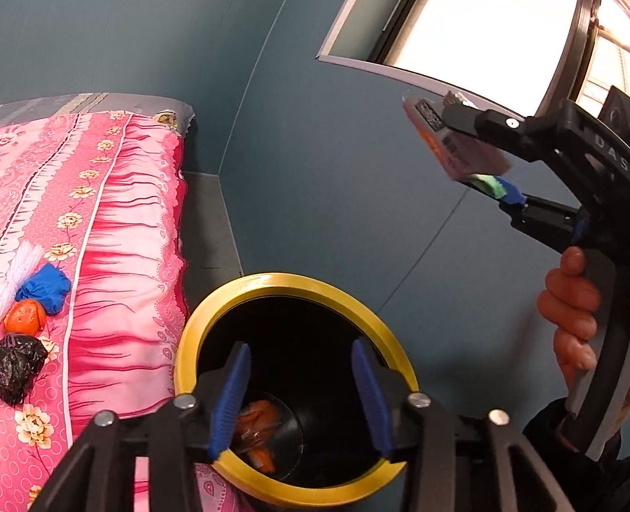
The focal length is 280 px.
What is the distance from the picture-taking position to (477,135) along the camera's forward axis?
0.120 meters

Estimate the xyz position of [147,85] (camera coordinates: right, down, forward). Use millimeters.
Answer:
(-906, -979, 1138)

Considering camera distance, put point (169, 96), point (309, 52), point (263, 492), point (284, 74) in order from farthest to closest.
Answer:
point (169, 96), point (284, 74), point (309, 52), point (263, 492)

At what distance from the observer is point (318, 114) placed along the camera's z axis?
71.9cm

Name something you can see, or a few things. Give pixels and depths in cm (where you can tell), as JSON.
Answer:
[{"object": "window", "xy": [482, 28]}, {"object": "narrow grey floor strip", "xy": [210, 242], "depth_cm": 119.2}, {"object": "wrapper", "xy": [451, 144]}, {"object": "blue wad", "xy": [46, 288]}]

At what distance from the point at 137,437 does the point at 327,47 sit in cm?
97.9

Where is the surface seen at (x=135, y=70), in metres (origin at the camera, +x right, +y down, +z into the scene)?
(-0.951, -1.052, 1.041)

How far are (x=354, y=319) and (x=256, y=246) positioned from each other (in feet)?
2.372

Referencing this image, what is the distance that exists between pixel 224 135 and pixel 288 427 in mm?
1625

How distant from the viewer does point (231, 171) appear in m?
1.450

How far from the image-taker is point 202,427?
68 millimetres

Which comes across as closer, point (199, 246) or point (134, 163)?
point (134, 163)

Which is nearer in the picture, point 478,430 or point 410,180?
point 478,430

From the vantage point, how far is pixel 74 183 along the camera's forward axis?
0.402 meters

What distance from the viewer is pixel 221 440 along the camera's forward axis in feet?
0.222

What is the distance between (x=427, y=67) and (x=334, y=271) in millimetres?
633

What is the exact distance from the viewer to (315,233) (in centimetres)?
69.5

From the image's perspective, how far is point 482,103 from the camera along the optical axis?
0.319 metres
